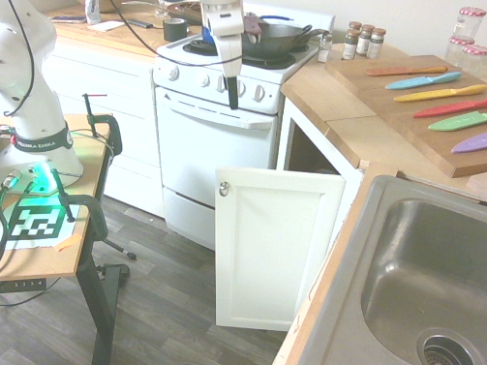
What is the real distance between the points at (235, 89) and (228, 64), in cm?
9.3
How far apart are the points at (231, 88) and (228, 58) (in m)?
0.097
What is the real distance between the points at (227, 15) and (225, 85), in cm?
21.8
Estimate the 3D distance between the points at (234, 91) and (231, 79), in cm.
3.2
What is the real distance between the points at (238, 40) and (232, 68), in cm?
5.5
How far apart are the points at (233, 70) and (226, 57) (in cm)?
3.0
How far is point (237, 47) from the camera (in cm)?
75.0
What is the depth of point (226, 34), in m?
0.740
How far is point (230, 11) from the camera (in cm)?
75.1
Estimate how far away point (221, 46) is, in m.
0.746
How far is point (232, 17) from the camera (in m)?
0.739
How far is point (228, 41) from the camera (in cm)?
74.4
